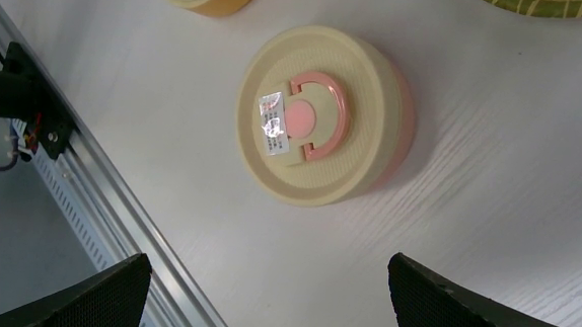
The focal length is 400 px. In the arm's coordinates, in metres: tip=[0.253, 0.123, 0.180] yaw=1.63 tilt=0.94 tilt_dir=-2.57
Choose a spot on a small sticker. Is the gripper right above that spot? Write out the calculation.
Small sticker: at (271, 104)
Going straight down, the gripper lands at: (398, 220)
Error right in the picture ≈ -0.070 m
Error up in the picture ≈ 0.078 m
Picture right, in the arm's axes = (cos(yaw), sin(yaw)) = (cos(1.63), sin(1.63)) = (-0.059, 0.998)
Picture up, in the arm's axes = (-sin(yaw), cos(yaw)) = (-0.998, -0.059)
Move = error right · picture right + error up · picture up = -0.070 · (-0.059, 0.998) + 0.078 · (-0.998, -0.059) = (-0.074, -0.074) m
Target = tip + move = (0.253, 0.123) + (-0.074, -0.074) = (0.179, 0.049) m
Distance to move = √((-0.074)² + (-0.074)²) = 0.105 m
Lined up (within 0.02 m)? 0.105 ≥ 0.02, so no
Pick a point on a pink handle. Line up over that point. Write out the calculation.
Pink handle: at (318, 78)
Going straight down, the gripper lands at: (398, 220)
Error right in the picture ≈ -0.035 m
Error up in the picture ≈ 0.092 m
Picture right, in the arm's axes = (cos(yaw), sin(yaw)) = (cos(1.63), sin(1.63)) = (-0.059, 0.998)
Picture up, in the arm's axes = (-sin(yaw), cos(yaw)) = (-0.998, -0.059)
Move = error right · picture right + error up · picture up = -0.035 · (-0.059, 0.998) + 0.092 · (-0.998, -0.059) = (-0.090, -0.040) m
Target = tip + move = (0.253, 0.123) + (-0.090, -0.040) = (0.163, 0.083) m
Distance to move = √((-0.090)² + (-0.040)²) = 0.098 m
Already lined up (within 0.02 m)? 0.098 ≥ 0.02, so no
